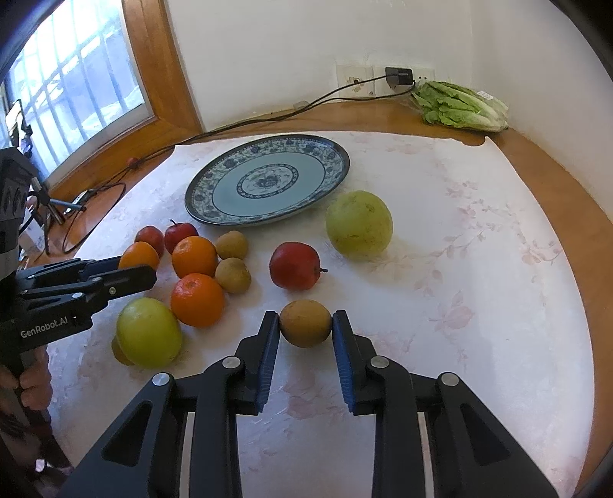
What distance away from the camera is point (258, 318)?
0.145 meters

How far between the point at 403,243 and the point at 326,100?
18.31 inches

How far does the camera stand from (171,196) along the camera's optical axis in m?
0.269

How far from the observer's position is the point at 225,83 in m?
0.395

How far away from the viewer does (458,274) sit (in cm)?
14.0

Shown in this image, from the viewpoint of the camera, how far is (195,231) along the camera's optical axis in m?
0.184

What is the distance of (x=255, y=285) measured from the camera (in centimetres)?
16.2

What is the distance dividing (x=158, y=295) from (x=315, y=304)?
13.7 centimetres

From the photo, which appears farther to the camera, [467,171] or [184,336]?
[467,171]

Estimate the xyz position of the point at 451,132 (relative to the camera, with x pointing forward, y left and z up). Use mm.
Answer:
(314, -253, 219)

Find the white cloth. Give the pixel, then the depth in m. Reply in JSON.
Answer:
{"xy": [459, 269], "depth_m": 0.142}

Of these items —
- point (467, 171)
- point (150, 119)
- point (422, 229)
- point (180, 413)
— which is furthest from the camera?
point (150, 119)

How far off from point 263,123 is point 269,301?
1.360 ft

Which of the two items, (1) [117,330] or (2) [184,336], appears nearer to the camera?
(1) [117,330]

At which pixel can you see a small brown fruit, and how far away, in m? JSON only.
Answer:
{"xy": [304, 323], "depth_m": 0.112}

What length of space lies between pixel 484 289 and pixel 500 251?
0.043m

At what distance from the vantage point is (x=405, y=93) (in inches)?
13.70

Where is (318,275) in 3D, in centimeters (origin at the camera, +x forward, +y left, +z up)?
(14.7, -0.7, -1.1)

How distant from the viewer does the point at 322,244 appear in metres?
0.178
